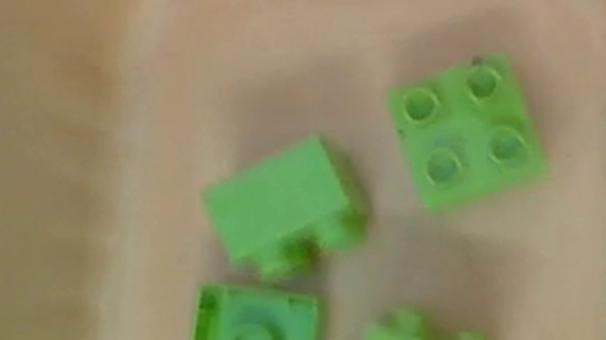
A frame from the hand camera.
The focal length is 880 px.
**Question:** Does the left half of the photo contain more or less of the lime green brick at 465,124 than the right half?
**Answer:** Less.

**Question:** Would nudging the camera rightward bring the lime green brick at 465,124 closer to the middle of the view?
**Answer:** Yes.

